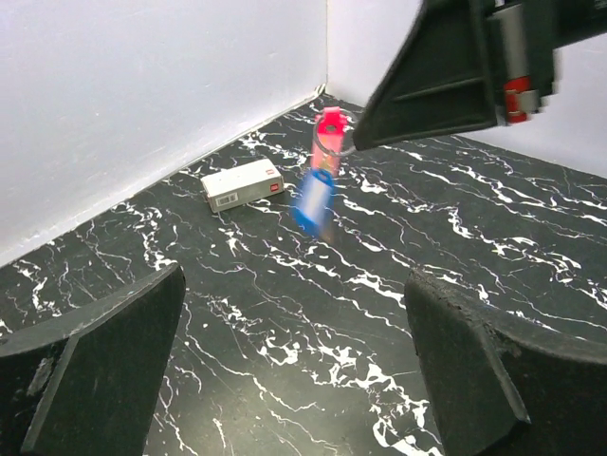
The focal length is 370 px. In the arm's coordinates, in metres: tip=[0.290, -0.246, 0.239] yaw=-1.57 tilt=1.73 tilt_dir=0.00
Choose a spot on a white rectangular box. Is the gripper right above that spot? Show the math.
White rectangular box: pixel (243, 184)
Going straight down, the gripper lands: below the image
Offset right in the image: about -0.088 m
Offset up in the image: about 0.356 m
Image right, in the arm's axes = (cos(yaw), sin(yaw)) = (cos(-1.57), sin(-1.57)) = (0.001, -1.000)
Image up, in the arm's axes = (-sin(yaw), cos(yaw)) = (1.000, 0.001)
Move = offset right * image right + offset up * image up = -0.088 * (0.001, -1.000) + 0.356 * (1.000, 0.001) = (0.356, 0.088) m
Goal = tip + move = (0.290, -0.246) + (0.356, 0.088) = (0.646, -0.158) m
Distance to move = sqrt(0.356^2 + 0.088^2) = 0.367 m
Lined up (within 0.02 m)? 0.367 >= 0.02, so no
